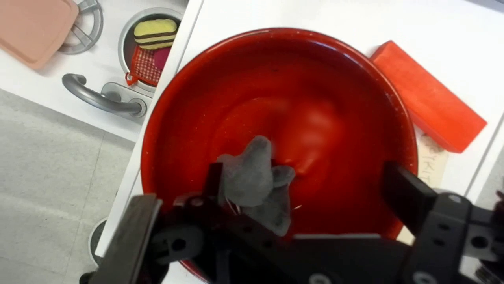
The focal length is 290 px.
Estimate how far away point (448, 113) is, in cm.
20.7
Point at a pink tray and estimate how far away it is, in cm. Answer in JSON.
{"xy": [37, 21], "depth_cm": 54.8}
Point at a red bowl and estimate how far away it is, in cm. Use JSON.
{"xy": [273, 67], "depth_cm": 18.2}
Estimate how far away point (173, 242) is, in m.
0.113
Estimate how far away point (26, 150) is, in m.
1.063
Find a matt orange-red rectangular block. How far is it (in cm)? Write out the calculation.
Pixel: (443, 116)
Endpoints: (372, 55), (471, 141)
Apparent size = √((471 − 372)² + (141 − 55)²) = 131 px
Real size ≈ 9.4 cm
Distance from the camera = focal length × real size ÷ apparent size = 290 × 9.4 ÷ 131 = 20.8 cm
